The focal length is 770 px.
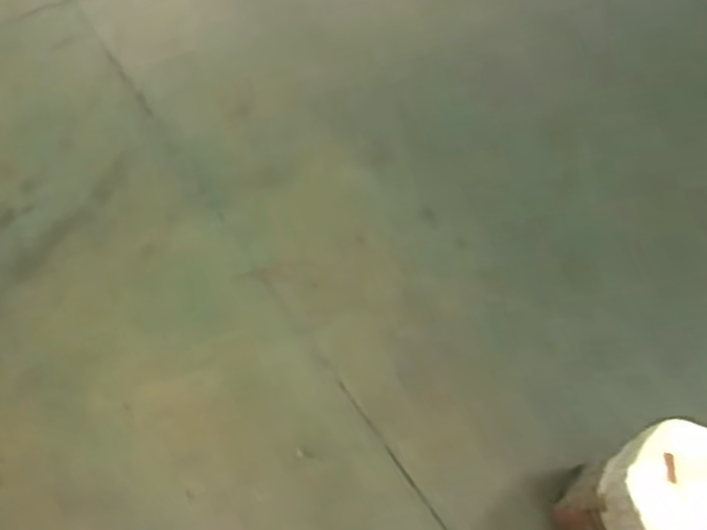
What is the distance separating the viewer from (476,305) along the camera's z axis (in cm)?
164.2

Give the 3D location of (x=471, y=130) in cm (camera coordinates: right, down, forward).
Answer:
(27.3, -33.1, 199.9)

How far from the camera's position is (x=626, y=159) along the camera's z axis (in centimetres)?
187.6

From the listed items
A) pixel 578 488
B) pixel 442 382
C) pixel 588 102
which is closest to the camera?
pixel 578 488

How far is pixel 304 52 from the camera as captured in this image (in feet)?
6.45

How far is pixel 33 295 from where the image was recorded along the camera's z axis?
4.981 feet

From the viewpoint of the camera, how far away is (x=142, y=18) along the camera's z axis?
1908mm

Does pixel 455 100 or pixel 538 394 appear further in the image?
pixel 455 100

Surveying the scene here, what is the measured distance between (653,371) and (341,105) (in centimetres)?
88.4

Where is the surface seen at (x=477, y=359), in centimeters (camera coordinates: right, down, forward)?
(22.5, 18.2, 159.9)

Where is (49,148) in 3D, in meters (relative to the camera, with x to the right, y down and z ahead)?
(-0.696, -0.269, 1.673)

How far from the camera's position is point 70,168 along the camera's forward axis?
1676mm

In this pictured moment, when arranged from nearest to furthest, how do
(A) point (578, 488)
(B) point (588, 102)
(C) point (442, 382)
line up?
(A) point (578, 488) → (C) point (442, 382) → (B) point (588, 102)

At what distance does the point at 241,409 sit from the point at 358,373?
0.25m

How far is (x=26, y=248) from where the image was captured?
1.56m

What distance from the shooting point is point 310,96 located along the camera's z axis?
1.96 metres

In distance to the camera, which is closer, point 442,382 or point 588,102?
point 442,382

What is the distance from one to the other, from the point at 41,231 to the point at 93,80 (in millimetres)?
475

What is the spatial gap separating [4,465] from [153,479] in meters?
0.28

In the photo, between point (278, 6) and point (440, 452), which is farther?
point (278, 6)

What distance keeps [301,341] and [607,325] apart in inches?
22.89

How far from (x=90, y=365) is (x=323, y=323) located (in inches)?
18.56

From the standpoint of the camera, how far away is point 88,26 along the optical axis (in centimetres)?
183.2
